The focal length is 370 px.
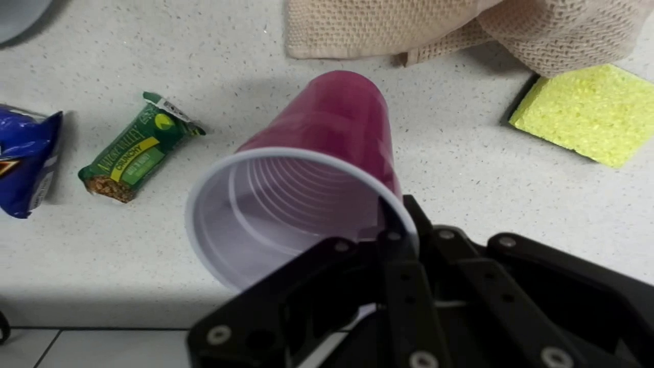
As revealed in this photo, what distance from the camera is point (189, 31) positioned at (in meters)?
0.287

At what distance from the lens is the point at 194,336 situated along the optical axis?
85 mm

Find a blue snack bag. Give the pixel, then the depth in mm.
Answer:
(23, 159), 305 mm

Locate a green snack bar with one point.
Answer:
(138, 148)

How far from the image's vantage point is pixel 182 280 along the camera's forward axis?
0.438 metres

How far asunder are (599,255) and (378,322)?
41.6cm

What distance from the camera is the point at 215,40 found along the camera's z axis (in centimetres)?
29.0

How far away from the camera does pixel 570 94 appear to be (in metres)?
0.291

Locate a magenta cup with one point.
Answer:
[337, 117]

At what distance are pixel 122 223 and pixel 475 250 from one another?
1.251 ft

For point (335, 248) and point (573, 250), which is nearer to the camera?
point (335, 248)

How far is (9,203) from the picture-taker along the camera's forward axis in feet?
1.029

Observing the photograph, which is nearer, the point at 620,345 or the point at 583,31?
the point at 620,345

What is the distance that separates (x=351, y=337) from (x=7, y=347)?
0.563 m

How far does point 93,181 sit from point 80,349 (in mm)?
248

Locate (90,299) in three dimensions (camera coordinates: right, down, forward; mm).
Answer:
(-292, 141, 459)

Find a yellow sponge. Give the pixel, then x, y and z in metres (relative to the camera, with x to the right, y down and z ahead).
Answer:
[587,117], at (0.208, -0.054, 0.302)

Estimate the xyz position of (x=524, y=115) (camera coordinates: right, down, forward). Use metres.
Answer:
(0.155, -0.054, 0.299)

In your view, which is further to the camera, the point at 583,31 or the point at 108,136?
the point at 108,136

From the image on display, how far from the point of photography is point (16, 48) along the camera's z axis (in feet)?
0.985

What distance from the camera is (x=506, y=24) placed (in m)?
0.225
